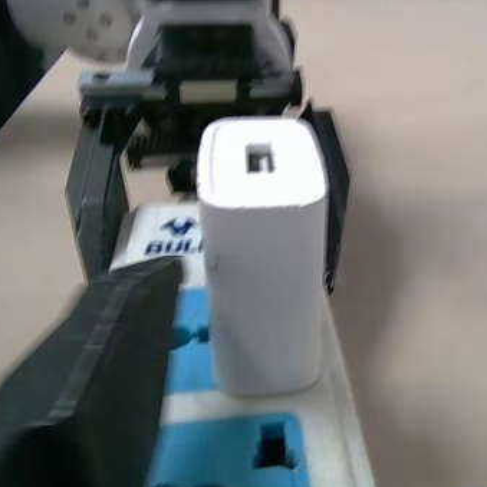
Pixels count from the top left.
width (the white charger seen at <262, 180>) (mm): 24
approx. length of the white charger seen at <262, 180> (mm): 64
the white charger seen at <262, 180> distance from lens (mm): 116
